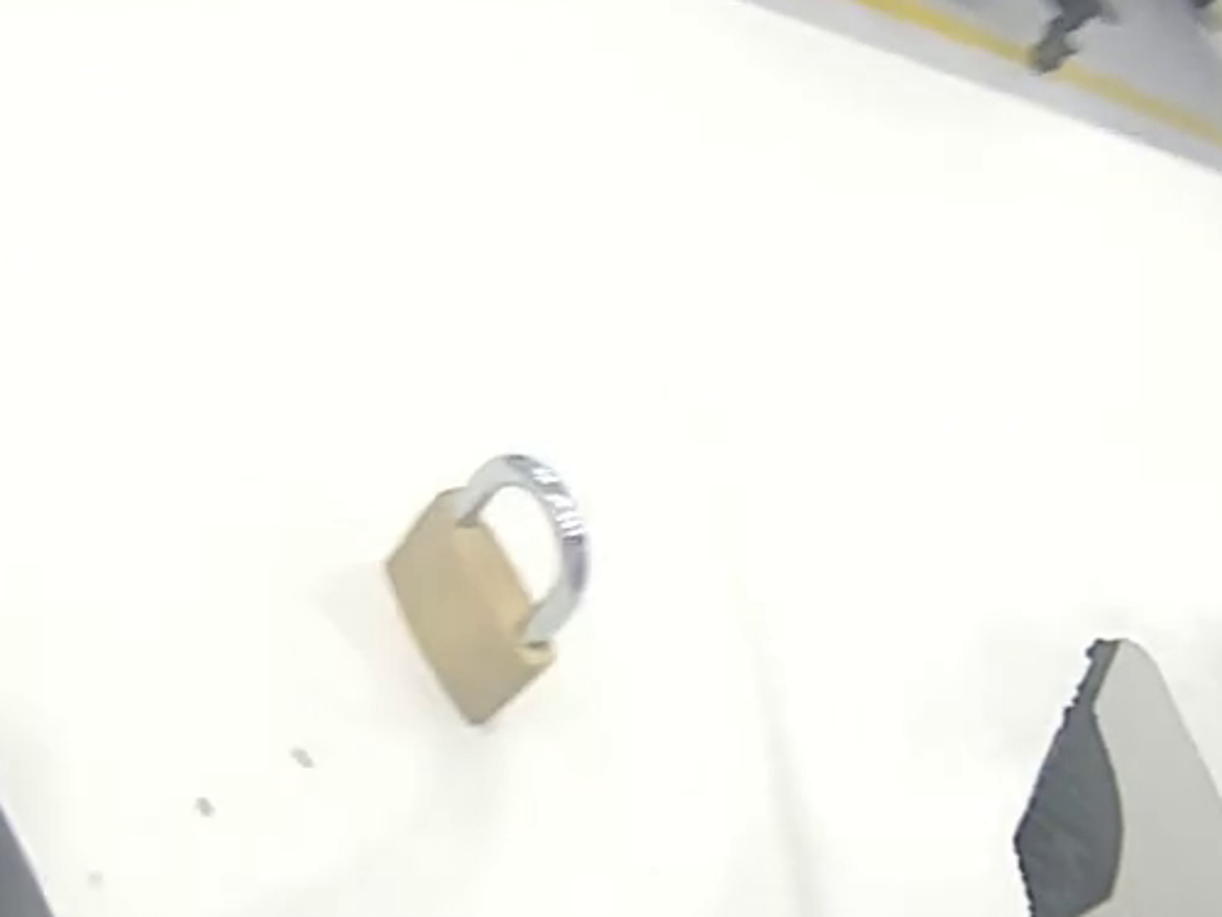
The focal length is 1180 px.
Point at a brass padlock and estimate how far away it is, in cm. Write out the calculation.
Position in the image: (472, 617)
Edge pixels: (443, 492), (551, 658)
Apparent size = sqrt((551 - 443)^2 + (658 - 492)^2) = 198 px
Physical size ≈ 4.2 cm
Distance from the camera = focal length * physical size / apparent size = 1180 * 4.2 / 198 = 25.0 cm
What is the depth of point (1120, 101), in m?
2.731
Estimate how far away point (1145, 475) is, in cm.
46.5
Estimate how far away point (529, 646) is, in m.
0.252
